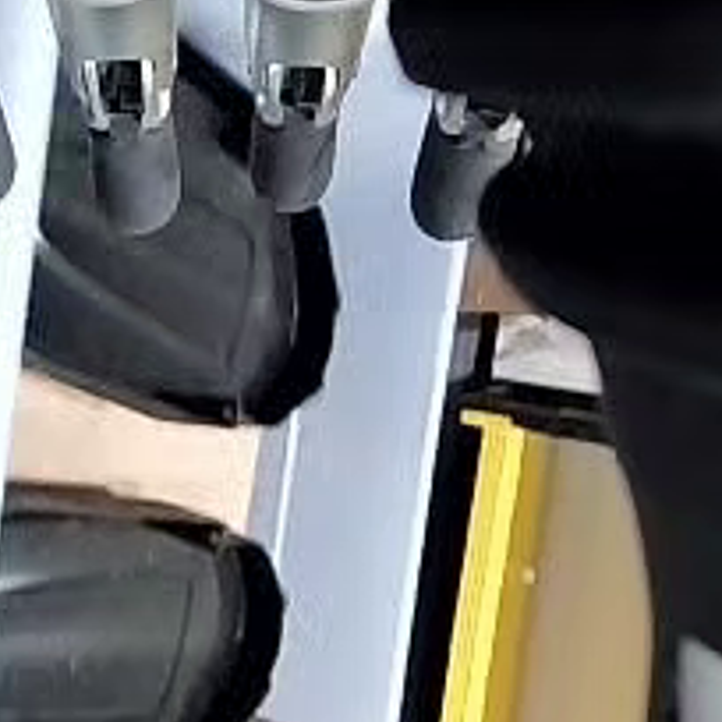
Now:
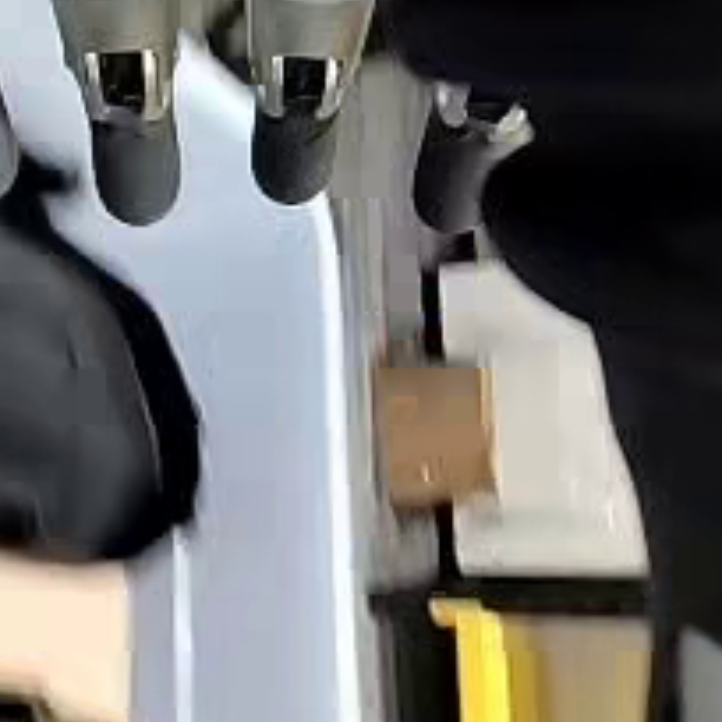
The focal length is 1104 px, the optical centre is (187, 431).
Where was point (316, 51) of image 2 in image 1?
on the gripper
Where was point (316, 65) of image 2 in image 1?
on the gripper
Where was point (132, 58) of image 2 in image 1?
on the gripper
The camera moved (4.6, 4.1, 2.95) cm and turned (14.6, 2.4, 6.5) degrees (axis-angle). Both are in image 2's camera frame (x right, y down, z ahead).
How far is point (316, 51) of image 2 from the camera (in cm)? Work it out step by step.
Same point in image 1: it moves with the camera, so can't triangulate
Estimated depth ≈ 14.5 cm
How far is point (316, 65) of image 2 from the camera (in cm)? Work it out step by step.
Same point in image 1: it moves with the camera, so can't triangulate
Estimated depth ≈ 14.8 cm
